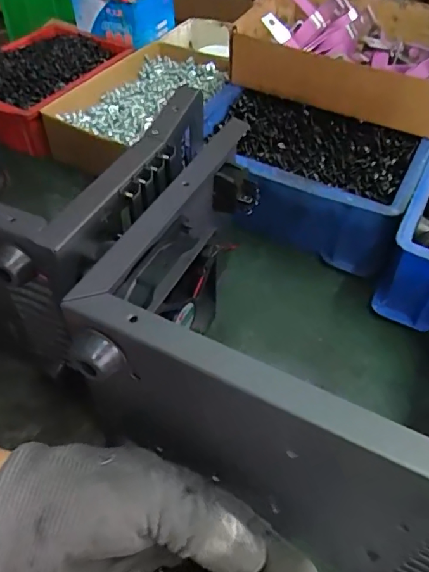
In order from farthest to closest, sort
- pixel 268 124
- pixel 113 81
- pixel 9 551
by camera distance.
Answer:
pixel 113 81
pixel 268 124
pixel 9 551

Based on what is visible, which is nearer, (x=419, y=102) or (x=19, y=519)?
(x=19, y=519)

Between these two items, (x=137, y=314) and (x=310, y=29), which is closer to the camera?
(x=137, y=314)

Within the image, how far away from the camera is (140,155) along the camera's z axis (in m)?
0.29

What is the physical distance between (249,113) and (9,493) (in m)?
0.40

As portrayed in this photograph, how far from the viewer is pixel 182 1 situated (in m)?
0.80

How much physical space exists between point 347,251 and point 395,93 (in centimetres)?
15.2

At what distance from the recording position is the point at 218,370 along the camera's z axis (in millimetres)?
194

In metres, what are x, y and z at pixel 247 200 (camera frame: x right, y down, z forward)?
(0.023, -0.060, 0.340)

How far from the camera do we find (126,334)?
8.10 inches

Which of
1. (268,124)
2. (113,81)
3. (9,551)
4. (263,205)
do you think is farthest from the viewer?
(113,81)

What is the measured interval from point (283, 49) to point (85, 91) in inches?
8.97

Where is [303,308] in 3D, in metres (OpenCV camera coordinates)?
(0.078, 0.020, 0.425)

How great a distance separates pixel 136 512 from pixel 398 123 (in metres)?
0.40

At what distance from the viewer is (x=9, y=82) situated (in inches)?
20.59

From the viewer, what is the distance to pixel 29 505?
20.9 centimetres

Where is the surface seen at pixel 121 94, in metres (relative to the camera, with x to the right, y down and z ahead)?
(-0.109, -0.225, 0.572)

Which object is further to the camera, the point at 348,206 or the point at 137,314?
the point at 348,206

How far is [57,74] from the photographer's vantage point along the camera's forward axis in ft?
1.75

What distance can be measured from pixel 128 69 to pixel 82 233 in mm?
402

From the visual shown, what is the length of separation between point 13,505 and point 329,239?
311 millimetres

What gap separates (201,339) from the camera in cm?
20.5

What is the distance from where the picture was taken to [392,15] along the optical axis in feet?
1.80
